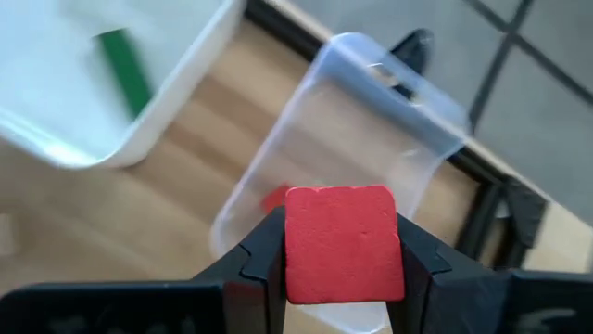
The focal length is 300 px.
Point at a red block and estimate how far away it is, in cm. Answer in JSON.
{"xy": [342, 243], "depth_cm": 8.0}
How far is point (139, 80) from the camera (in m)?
0.25
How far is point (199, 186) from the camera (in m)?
0.27
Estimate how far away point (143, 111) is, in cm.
25.2
